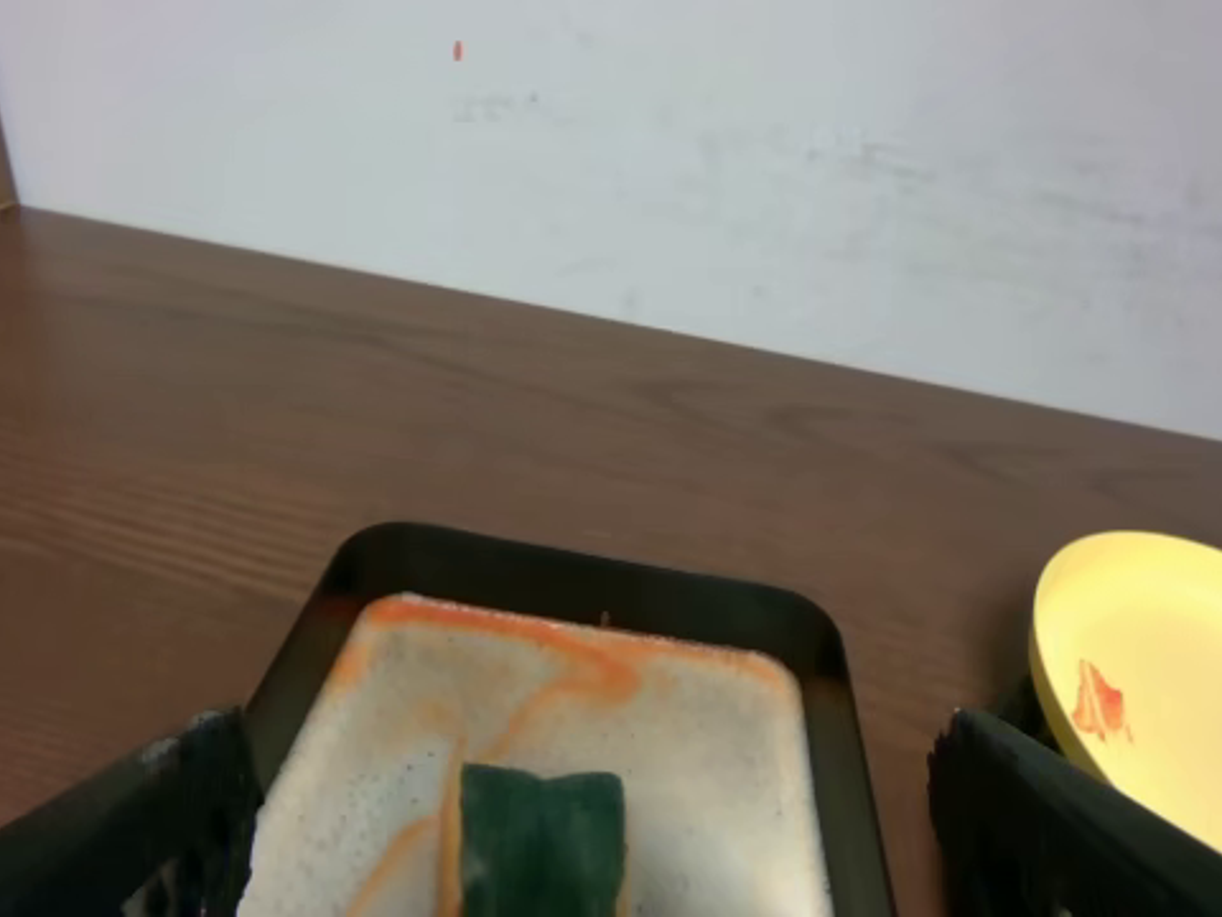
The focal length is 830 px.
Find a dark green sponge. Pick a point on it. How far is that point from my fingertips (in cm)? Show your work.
Where the fingertips would meet: pixel (585, 752), depth ~ 9.5 cm
Dark green sponge: pixel (543, 826), depth ~ 23.2 cm
Ahead = object depth - fingertip depth = 23.2 - 9.5 = 13.7 cm
Right of the fingertips ~ -1.3 cm
Down from the fingertips ~ 6.9 cm
Straight-line distance = sqrt(ahead**2 + right**2 + down**2) = sqrt(13.7**2 + (-1.3)**2 + 6.9**2) = 15.4 cm
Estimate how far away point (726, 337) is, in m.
0.59
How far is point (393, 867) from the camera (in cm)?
24.4
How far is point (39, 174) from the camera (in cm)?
60.6
